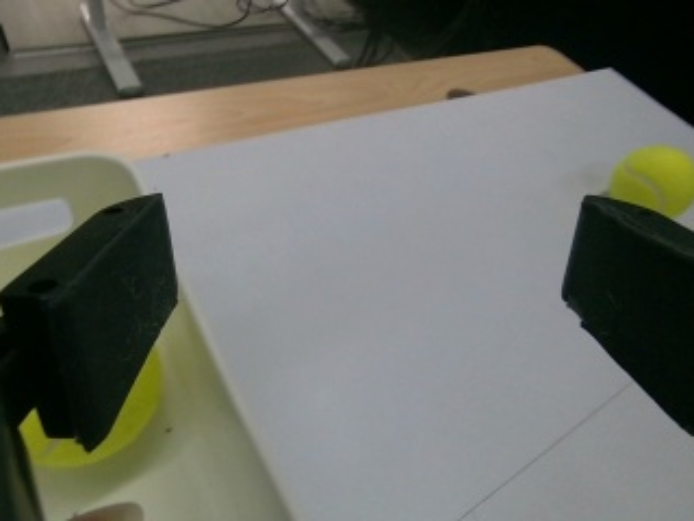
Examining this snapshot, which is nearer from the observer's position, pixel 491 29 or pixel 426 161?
pixel 426 161

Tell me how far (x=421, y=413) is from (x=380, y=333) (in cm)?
5.4

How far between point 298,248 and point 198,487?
15.9 cm

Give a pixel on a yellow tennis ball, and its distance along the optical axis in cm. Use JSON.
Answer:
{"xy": [656, 181], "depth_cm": 38.8}

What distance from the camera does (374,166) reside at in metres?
0.39

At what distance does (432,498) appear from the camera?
0.772ft

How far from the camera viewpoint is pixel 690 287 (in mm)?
71

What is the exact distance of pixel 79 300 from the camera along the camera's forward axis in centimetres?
6.6

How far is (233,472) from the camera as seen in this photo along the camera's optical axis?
0.595 feet

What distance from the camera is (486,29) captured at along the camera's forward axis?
5.049 feet

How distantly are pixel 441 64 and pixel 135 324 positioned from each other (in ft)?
1.93

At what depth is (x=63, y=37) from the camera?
1576 millimetres

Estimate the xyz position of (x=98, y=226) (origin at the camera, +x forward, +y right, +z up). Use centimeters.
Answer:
(8.2, -4.4, 0.6)

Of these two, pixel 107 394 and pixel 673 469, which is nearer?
pixel 107 394

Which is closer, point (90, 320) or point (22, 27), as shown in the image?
point (90, 320)

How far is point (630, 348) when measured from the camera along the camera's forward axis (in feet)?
0.28

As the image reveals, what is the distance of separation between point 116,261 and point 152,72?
5.697 ft

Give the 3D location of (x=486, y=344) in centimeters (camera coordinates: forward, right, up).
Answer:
(30.3, 9.0, -5.4)
